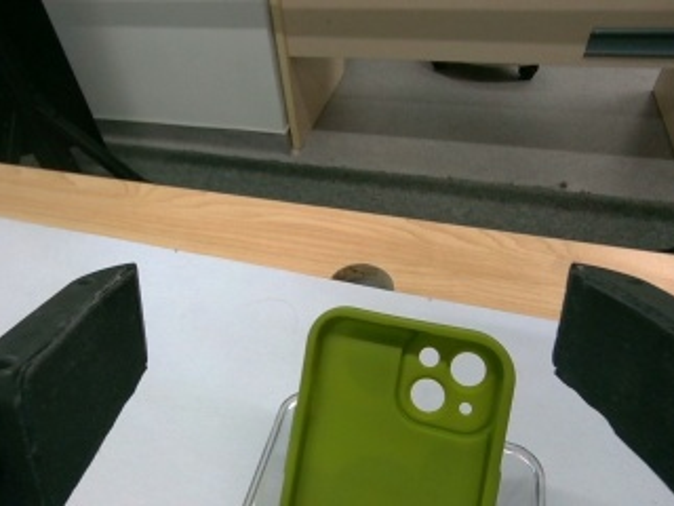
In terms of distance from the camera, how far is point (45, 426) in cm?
5.9

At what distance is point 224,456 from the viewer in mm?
245

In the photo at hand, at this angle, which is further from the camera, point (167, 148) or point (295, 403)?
point (167, 148)

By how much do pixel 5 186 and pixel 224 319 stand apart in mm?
356

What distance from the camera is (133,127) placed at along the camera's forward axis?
166.7cm

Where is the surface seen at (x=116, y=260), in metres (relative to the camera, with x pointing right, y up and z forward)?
(-0.177, -0.006, 0.357)

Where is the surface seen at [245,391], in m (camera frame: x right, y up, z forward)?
(-0.055, -0.083, 0.272)

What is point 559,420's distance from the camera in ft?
0.816

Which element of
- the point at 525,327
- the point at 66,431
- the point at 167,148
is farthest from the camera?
the point at 167,148

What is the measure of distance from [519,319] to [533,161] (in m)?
1.278

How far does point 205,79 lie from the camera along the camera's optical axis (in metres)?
1.428

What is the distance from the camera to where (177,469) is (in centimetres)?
24.1

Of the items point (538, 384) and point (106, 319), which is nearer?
point (106, 319)

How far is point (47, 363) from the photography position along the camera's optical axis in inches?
2.35

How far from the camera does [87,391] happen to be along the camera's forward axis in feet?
0.227

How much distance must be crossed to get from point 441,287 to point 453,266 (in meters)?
0.024

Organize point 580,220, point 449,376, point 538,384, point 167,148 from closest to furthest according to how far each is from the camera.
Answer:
point 449,376
point 538,384
point 580,220
point 167,148

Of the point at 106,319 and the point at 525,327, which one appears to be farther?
the point at 525,327

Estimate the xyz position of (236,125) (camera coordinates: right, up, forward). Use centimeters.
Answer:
(-34.3, 43.6, 154.4)

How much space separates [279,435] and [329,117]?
1642mm

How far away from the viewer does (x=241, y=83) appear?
1.411m

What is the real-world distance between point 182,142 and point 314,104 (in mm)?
511

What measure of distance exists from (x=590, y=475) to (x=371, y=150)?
139.0 centimetres

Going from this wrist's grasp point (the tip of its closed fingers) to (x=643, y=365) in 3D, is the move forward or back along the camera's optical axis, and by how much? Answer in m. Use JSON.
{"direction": "back", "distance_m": 0.037}

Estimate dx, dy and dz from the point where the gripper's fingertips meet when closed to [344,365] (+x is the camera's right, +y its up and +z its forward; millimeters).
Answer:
(1, -38, 67)

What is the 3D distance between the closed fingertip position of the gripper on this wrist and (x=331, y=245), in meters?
0.269

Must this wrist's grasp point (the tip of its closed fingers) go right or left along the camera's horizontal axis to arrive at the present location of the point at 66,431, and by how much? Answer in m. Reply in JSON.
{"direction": "left", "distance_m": 0.041}
